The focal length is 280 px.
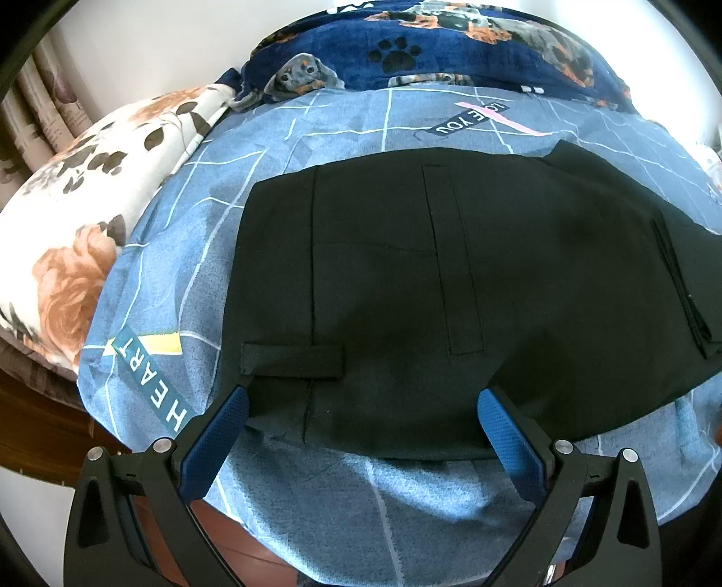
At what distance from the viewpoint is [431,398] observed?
112 mm

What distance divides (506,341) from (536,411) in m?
0.039

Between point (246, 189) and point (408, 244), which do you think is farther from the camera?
point (246, 189)

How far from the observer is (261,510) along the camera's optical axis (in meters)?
0.097

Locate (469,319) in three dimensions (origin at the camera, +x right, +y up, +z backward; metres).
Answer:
(0.051, -0.006, -0.124)

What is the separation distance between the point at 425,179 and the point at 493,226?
0.160 feet

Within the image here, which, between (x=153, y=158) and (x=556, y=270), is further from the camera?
(x=153, y=158)

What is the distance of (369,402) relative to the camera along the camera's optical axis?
11.3cm

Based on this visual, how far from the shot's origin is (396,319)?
125 mm

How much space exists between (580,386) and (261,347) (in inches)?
6.37

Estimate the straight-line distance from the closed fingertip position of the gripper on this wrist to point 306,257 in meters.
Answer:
0.066

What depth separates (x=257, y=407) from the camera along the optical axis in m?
0.113

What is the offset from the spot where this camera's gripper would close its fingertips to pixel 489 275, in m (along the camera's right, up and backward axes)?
(0.065, 0.050, -0.001)

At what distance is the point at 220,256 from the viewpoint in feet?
0.568

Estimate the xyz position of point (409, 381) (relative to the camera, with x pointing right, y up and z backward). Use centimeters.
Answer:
(2.0, -3.3, -11.5)

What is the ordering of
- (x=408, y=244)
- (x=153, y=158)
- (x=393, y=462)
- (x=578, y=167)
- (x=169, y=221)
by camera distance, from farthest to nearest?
1. (x=153, y=158)
2. (x=169, y=221)
3. (x=578, y=167)
4. (x=408, y=244)
5. (x=393, y=462)

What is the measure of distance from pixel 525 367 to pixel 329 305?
3.88 inches

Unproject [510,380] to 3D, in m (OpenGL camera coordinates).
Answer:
(0.069, -0.035, -0.113)

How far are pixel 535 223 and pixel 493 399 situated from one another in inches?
4.49

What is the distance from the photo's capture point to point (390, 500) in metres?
0.106

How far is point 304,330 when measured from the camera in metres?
0.124

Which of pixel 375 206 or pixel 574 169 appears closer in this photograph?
pixel 375 206

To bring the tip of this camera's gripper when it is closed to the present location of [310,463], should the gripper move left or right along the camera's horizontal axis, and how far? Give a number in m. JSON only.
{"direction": "left", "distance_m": 0.025}

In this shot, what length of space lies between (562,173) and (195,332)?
290mm

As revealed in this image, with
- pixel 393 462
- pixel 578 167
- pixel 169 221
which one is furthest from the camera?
pixel 169 221

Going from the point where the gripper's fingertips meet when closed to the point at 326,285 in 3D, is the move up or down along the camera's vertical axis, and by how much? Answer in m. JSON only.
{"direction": "up", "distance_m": 0.045}

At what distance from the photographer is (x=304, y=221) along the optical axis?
0.144m
